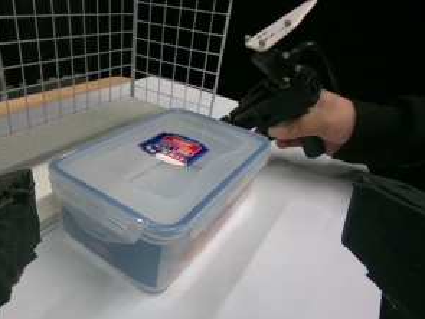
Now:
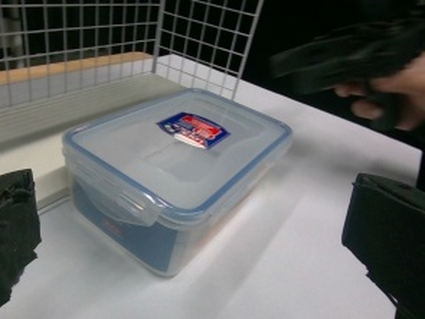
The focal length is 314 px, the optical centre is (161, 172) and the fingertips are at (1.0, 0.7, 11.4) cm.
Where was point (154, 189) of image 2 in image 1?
[137, 208]
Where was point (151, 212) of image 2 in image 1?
[134, 230]
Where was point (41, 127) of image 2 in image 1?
[22, 159]
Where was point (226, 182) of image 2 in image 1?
[207, 197]
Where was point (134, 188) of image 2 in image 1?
[117, 208]
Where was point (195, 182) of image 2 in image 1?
[176, 199]
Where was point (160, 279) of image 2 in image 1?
[150, 295]
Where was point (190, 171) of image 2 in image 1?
[171, 188]
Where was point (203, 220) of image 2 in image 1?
[184, 234]
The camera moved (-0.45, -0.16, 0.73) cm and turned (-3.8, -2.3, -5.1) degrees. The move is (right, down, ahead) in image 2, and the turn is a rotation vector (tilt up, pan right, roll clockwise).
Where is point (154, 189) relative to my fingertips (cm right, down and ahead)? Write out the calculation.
In image 1: (137, 208)
Lens distortion: small
With the camera's turn undone = (137, 208) rotated by (3.8, 2.3, 5.1) degrees = (148, 185)
Shift in x = 148 - 154 = -6 px, too small to triangulate
Depth by eye ≈ 19.3 cm
Right of the camera = (x - centre x) · depth / focal length = (154 - 161) · 19.3 / 314 = -0.4 cm
Down from the camera = (y - centre y) · depth / focal length = (189 - 172) · 19.3 / 314 = 1.0 cm
From the fingertips = (right, down, depth) - fingertips = (-0.4, 1.0, 19.3) - (1.0, 0.7, 11.4) = (-1.4, 0.3, 7.9) cm
Between the fingers? no
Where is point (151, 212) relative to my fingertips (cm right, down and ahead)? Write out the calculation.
In image 1: (134, 230)
Lens distortion: small
With the camera's turn undone = (134, 230) rotated by (3.8, 2.3, 5.1) degrees = (143, 207)
Shift in x = 143 - 151 = -8 px, too small to triangulate
Depth by eye ≈ 19.1 cm
Right of the camera = (x - centre x) · depth / focal length = (151 - 161) · 19.1 / 314 = -0.6 cm
Down from the camera = (y - centre y) · depth / focal length = (212 - 172) · 19.1 / 314 = 2.4 cm
From the fingertips = (right, down, depth) - fingertips = (-0.6, 2.4, 19.1) - (1.0, 0.7, 11.4) = (-1.6, 1.7, 7.7) cm
Between the fingers? no
